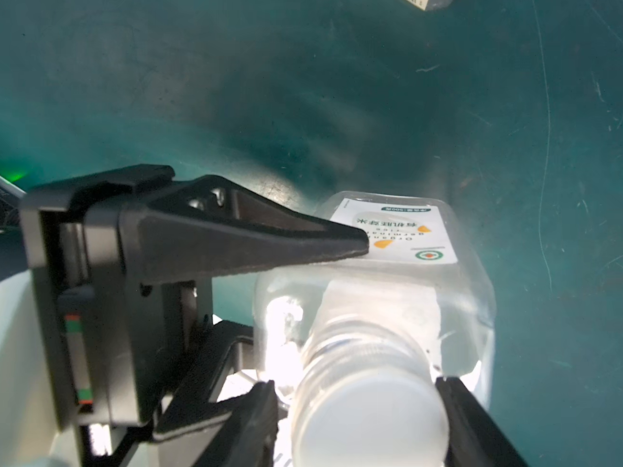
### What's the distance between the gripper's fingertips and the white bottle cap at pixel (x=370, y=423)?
2.0 cm

